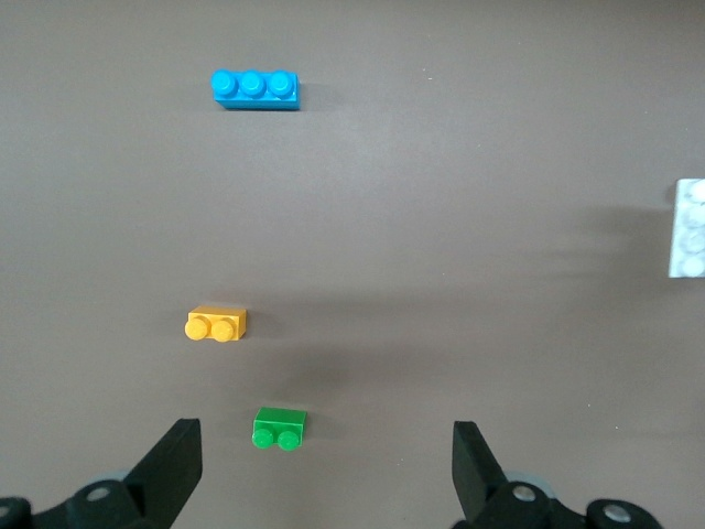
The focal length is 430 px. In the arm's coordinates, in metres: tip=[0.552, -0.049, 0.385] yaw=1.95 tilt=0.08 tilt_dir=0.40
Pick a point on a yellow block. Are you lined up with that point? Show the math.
Yellow block: at (221, 324)
Where the gripper would land: (347, 267)
Offset right in the picture ≈ -0.150 m
Offset up in the picture ≈ -0.058 m
Picture right, in the arm's axes = (cos(yaw), sin(yaw)) = (cos(1.95), sin(1.95)) = (-0.370, 0.929)
Picture up, in the arm's axes = (-sin(yaw), cos(yaw)) = (-0.929, -0.370)
Move = offset right × picture right + offset up × picture up = -0.150 × (-0.370, 0.929) + (-0.058) × (-0.929, -0.370) = (0.109, -0.118) m
New position = tip + move = (0.552, -0.049) + (0.109, -0.118) = (0.661, -0.167) m
Distance to move = √(0.109² + (-0.118)²) = 0.161 m
Lined up (within 0.02 m)? 0.161 ≥ 0.02, so no
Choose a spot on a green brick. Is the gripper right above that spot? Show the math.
Green brick: at (278, 424)
Where the gripper would land: (347, 267)
Offset right in the picture ≈ -0.092 m
Offset up in the picture ≈ -0.195 m
Picture right, in the arm's axes = (cos(yaw), sin(yaw)) = (cos(1.95), sin(1.95)) = (-0.370, 0.929)
Picture up, in the arm's axes = (-sin(yaw), cos(yaw)) = (-0.929, -0.370)
Move = offset right × picture right + offset up × picture up = -0.092 × (-0.370, 0.929) + (-0.195) × (-0.929, -0.370) = (0.215, -0.013) m
New position = tip + move = (0.552, -0.049) + (0.215, -0.013) = (0.767, -0.062) m
Distance to move = √(0.215² + (-0.013)²) = 0.215 m
Lined up (within 0.02 m)? 0.215 ≥ 0.02, so no
